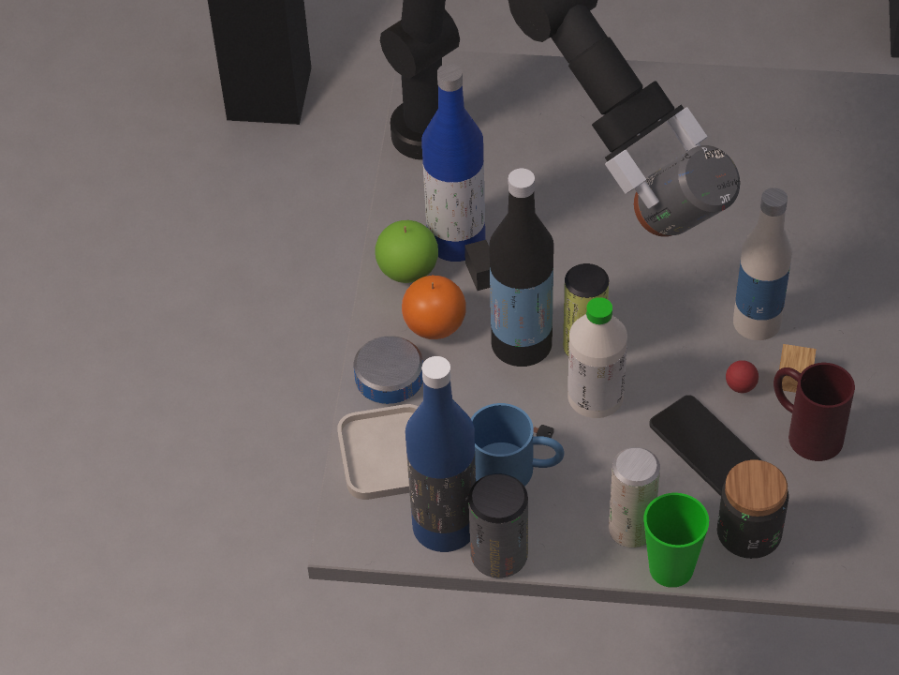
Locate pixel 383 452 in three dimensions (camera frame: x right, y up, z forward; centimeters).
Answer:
(-7.9, -13.7, 247.0)

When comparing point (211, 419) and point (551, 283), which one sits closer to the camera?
point (551, 283)

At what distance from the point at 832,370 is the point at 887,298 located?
0.234m

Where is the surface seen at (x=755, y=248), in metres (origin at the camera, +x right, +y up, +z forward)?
(0.363, 0.105, 2.449)

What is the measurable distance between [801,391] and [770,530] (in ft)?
0.563

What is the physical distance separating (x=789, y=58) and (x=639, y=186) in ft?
5.690

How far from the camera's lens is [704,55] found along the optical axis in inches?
157.19

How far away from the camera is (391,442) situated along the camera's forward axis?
2.479 meters

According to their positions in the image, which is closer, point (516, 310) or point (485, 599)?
point (516, 310)

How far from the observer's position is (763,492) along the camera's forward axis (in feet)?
7.545

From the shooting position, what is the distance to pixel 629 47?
401.3 centimetres

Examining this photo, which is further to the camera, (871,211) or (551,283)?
(871,211)

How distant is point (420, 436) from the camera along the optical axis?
2.233 metres

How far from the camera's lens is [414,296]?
2.534 m

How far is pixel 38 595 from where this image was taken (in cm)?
327.8

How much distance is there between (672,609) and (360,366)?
93.8 centimetres

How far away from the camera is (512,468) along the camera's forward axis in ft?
7.843
